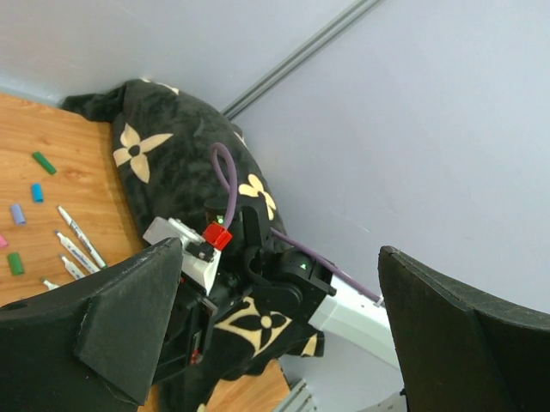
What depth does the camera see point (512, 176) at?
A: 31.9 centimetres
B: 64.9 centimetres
B
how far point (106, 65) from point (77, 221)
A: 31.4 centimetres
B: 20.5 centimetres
A
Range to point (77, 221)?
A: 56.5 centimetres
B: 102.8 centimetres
A
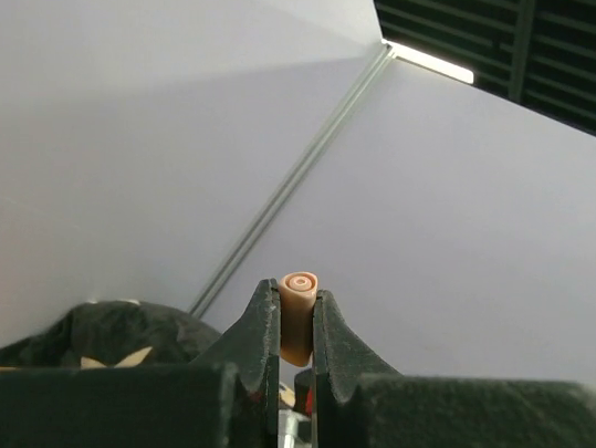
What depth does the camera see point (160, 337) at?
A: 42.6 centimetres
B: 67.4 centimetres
B
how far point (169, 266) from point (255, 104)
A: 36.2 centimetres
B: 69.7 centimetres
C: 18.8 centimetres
A
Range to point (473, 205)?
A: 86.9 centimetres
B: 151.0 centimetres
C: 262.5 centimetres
A
